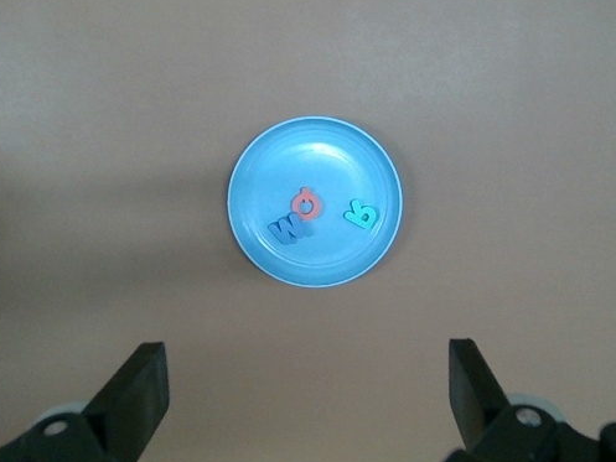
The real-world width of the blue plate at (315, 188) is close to 19.5 cm.
